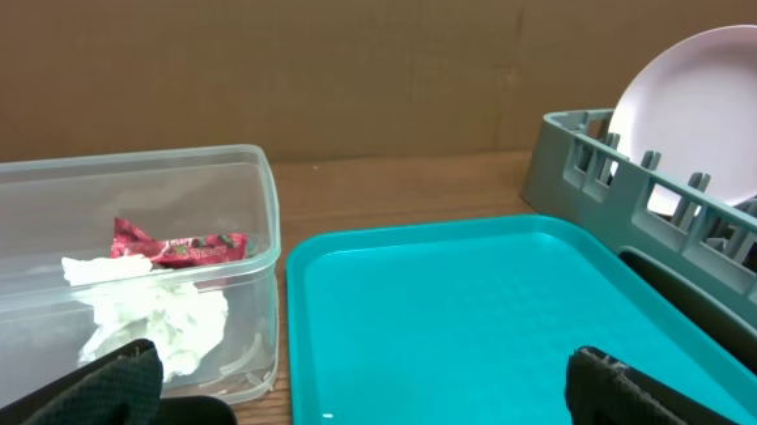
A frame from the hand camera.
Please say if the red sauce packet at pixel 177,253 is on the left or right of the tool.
Hmm, left.
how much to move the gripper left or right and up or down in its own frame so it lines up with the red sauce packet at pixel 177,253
It's 15.2 centimetres left and 10.7 centimetres down in the gripper's frame.
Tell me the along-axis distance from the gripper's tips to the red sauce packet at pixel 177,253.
About 22.1 centimetres, forward only.
